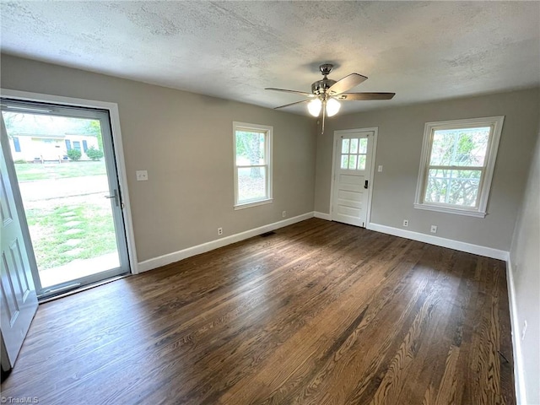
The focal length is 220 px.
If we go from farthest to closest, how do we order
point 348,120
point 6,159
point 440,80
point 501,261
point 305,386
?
point 348,120
point 501,261
point 440,80
point 6,159
point 305,386

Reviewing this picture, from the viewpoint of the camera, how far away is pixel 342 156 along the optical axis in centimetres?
487

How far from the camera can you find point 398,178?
411cm

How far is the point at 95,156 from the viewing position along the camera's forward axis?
2498 millimetres

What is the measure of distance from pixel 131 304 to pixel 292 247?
91.6 inches

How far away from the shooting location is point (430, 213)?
384cm

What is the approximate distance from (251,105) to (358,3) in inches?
106

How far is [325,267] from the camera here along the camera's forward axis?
3.10m

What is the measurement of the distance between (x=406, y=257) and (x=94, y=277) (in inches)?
165

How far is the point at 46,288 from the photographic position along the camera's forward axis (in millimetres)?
2379

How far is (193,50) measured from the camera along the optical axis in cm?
186

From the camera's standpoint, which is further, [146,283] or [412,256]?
[412,256]

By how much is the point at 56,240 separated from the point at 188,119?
6.72 ft

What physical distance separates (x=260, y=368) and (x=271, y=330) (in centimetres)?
37

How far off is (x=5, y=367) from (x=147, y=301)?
0.97 metres

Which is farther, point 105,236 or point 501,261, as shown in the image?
point 501,261

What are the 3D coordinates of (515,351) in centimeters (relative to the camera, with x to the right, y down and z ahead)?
(187, 113, 171)

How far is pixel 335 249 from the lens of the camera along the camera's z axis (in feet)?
12.1

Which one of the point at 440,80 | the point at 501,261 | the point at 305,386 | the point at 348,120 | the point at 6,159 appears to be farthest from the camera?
the point at 348,120

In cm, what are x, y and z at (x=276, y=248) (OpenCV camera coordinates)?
(10, 76, 371)

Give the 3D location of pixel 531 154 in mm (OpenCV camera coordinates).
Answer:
(3378, -617, 2906)

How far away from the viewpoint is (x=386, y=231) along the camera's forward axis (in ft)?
14.4

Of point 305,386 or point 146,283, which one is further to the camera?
point 146,283
